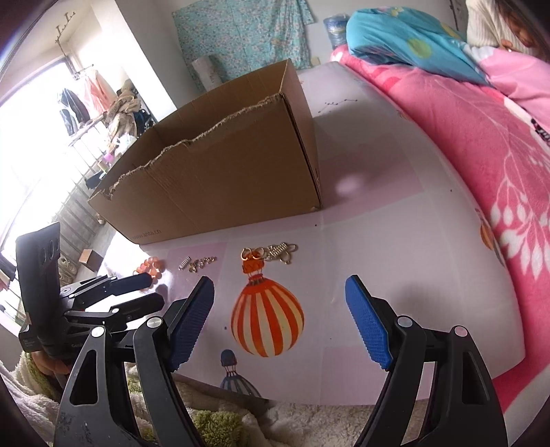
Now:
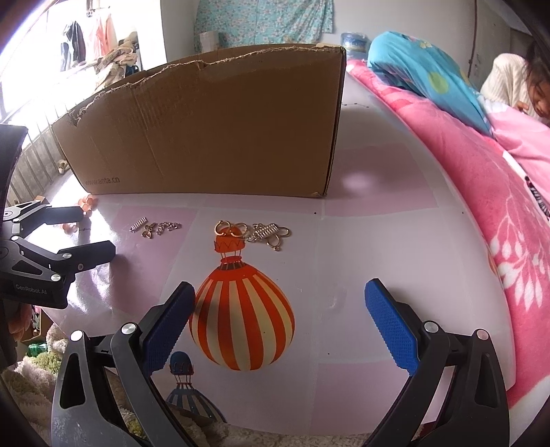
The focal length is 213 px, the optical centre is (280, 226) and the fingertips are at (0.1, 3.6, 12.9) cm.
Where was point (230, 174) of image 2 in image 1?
[241, 212]
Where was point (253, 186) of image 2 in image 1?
[262, 217]
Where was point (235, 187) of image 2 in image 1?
[249, 219]
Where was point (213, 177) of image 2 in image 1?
[231, 216]
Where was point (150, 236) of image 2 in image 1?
[195, 270]
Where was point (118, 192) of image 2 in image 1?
[163, 240]
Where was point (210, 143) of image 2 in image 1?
[218, 194]
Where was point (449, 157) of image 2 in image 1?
[440, 130]
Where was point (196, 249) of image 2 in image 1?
[230, 274]
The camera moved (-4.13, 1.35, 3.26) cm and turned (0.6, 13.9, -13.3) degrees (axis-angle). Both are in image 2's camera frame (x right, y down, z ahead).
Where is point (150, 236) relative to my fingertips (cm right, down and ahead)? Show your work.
Same point in image 1: (195, 270)
Lens distortion: too large to triangulate
Depth by eye ≈ 15.2 cm
Right of the camera ≈ -10.8 cm
Down from the camera ≈ 0.9 cm
Offset = (right, down, depth) − fingertips = (-10.8, 0.9, 15.2) − (0.1, 3.6, 12.9) = (-10.9, -2.7, 2.3) cm
Would the fingertips close on that exact spot? no
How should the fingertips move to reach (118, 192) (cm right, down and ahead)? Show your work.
Same point in image 1: (163, 240)
Lens distortion: too large to triangulate
Depth by eye ≈ 18.5 cm
Right of the camera ≈ -18.2 cm
Down from the camera ≈ -3.8 cm
Offset = (right, down, depth) − fingertips = (-18.2, -3.8, 18.5) − (0.1, 3.6, 12.9) = (-18.3, -7.4, 5.6) cm
Would the fingertips close on that exact spot? no
